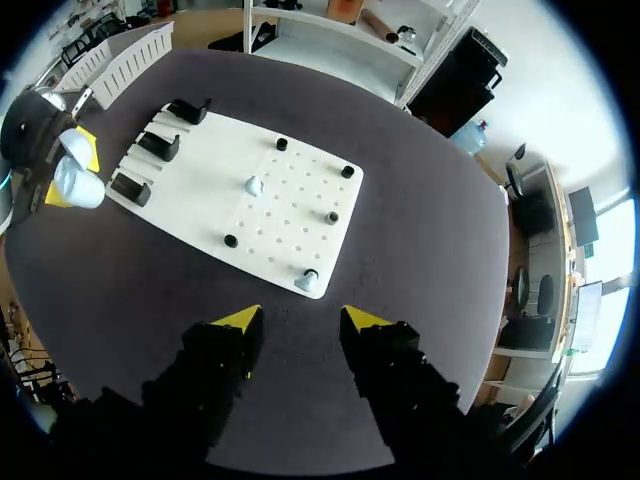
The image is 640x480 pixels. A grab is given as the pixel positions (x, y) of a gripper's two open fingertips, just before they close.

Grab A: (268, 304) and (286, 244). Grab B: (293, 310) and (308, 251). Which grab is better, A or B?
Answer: B

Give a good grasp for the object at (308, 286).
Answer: [[299, 262], [302, 301]]

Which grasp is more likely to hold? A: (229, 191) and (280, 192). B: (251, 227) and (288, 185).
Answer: A

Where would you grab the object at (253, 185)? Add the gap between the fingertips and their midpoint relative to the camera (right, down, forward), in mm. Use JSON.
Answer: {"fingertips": [[236, 199], [271, 194]], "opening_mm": 35, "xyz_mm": [-52, -36, 199]}

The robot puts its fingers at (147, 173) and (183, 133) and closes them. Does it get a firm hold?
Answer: Yes

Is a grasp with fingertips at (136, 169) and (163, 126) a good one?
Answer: Yes

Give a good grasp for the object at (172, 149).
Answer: [[153, 166], [173, 138]]

